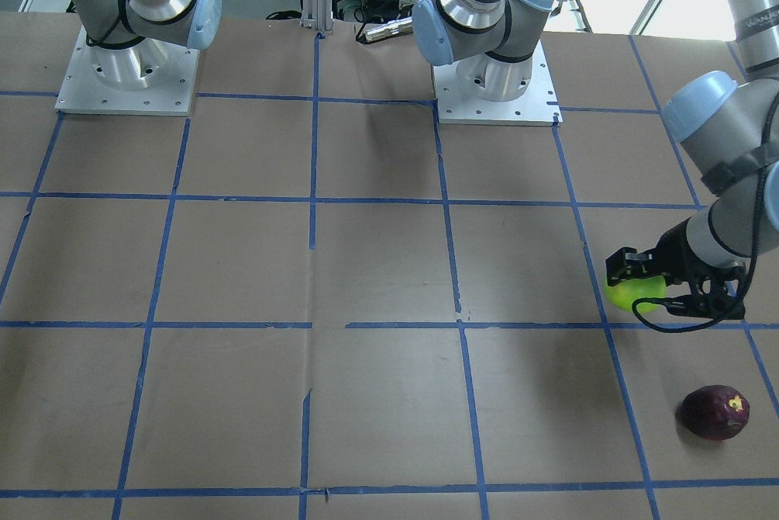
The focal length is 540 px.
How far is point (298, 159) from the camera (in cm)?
101.8
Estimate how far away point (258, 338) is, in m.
0.84
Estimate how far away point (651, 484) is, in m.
0.76
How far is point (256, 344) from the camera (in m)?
0.83
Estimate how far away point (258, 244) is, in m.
0.92
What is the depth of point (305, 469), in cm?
74.8
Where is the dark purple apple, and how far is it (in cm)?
(712, 411), 74.6 cm
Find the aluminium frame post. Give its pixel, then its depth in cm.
(317, 13), 115.8 cm
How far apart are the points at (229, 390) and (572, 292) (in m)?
0.57
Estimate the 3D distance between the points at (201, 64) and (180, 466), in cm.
78.4
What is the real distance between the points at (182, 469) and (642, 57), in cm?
123.0
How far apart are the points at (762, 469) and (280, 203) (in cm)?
84.0
